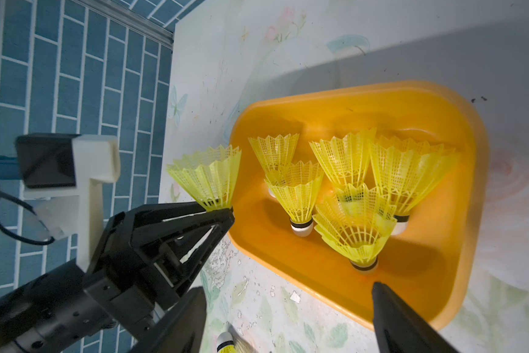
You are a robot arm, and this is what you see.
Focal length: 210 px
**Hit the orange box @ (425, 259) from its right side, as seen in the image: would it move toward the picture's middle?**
yes

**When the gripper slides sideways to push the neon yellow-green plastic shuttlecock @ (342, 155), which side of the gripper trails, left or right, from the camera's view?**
left

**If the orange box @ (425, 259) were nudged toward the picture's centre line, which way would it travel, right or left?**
left

